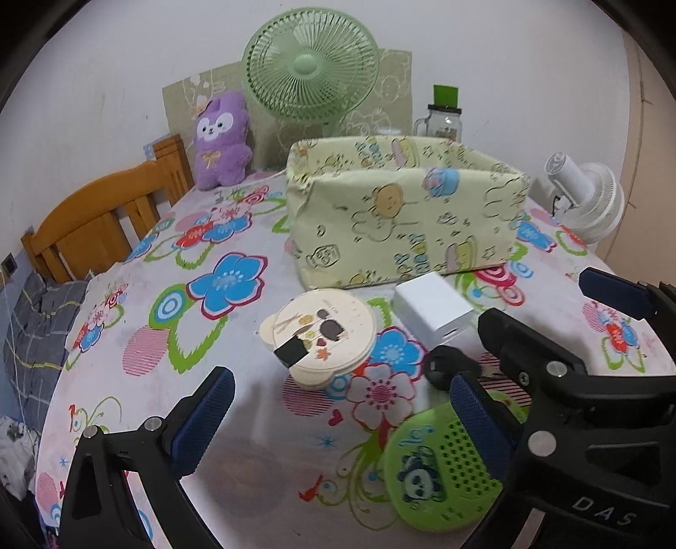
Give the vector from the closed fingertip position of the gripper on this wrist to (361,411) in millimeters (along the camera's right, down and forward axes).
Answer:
(13, 32, 8)

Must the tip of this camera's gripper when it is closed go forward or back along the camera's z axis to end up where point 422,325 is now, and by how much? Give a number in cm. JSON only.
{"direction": "forward", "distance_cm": 3.2}

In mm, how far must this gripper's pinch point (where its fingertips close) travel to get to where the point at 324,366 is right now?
27

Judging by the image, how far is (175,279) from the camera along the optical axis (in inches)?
9.78

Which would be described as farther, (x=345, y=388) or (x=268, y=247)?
(x=268, y=247)

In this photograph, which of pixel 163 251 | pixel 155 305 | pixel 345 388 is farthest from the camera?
pixel 163 251

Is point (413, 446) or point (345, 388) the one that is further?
point (345, 388)

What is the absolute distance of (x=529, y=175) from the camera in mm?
608

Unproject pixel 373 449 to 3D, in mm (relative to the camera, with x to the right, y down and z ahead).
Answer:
(18, 84, 123)

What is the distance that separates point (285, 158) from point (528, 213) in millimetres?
523

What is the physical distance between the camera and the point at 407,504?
0.092 meters

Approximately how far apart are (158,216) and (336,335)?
699mm

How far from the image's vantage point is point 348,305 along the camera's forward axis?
0.622ft

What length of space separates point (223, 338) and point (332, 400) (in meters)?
0.099

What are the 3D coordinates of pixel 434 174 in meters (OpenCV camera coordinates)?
(0.061, -0.079, 0.149)

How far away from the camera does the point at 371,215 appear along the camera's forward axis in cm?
16.4

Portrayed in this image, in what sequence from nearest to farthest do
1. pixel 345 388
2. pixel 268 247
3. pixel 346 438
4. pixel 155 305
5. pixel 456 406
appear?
pixel 456 406 → pixel 346 438 → pixel 345 388 → pixel 155 305 → pixel 268 247

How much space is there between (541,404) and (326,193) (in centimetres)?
14.8

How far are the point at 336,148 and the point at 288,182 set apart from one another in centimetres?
14.9

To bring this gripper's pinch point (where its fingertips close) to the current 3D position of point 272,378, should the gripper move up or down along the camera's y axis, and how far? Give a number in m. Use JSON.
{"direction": "down", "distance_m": 0.019}

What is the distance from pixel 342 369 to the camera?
15.5 cm

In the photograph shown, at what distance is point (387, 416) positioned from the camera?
0.136m

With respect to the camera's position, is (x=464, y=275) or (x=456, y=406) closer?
(x=456, y=406)

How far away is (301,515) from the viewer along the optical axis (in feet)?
0.314

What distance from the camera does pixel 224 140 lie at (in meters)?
0.419

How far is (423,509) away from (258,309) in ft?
0.603

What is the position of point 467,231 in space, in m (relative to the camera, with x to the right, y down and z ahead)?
(0.099, -0.050, 0.183)
